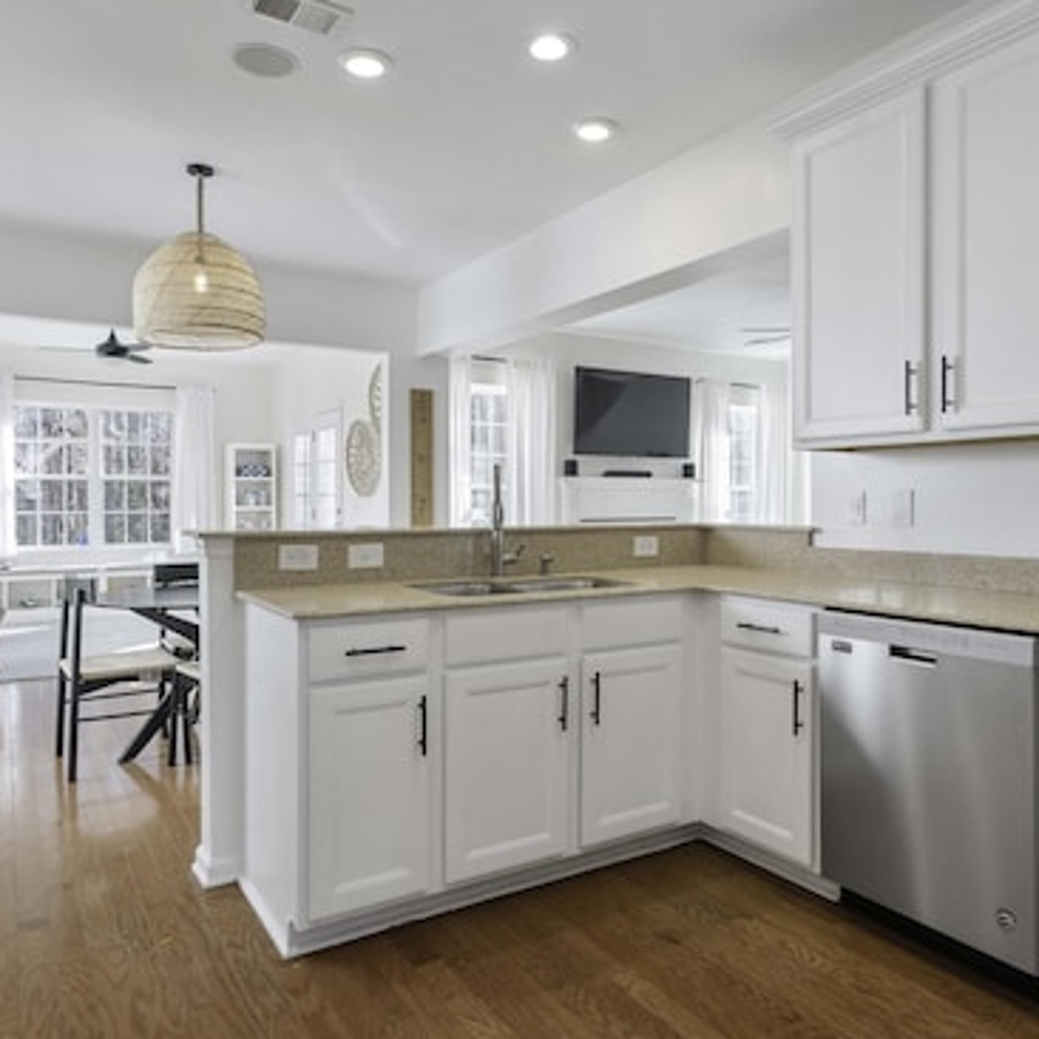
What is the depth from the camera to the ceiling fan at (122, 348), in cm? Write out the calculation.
Opposite edges: (95, 353), (152, 361)
Physical span parallel to the image plane ≈ 40.0 cm
Span in the image = sqrt((152 - 95)^2 + (361 - 353)^2) = 58 px
Focal length ≈ 890 px
Distance from the camera = focal length * physical span / span in the image = 890 * 40.0 / 58 = 613.8 cm
